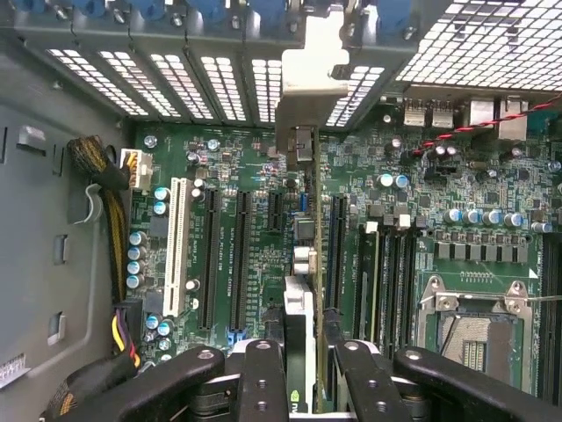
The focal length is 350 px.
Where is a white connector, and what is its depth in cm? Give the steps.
Location: (141, 170)
Endpoints: (134, 188), (137, 149)
Size in pixels = √((137 - 134)² + (188 - 149)²) = 39 px
Real size ≈ 2.3 cm
Distance = focal length · real size / size in pixels = 350 · 2.3 / 39 = 20.6 cm
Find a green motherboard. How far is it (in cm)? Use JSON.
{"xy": [420, 255], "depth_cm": 22.8}
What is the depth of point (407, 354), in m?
0.101
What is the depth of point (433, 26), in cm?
14.1
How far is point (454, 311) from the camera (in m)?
0.224
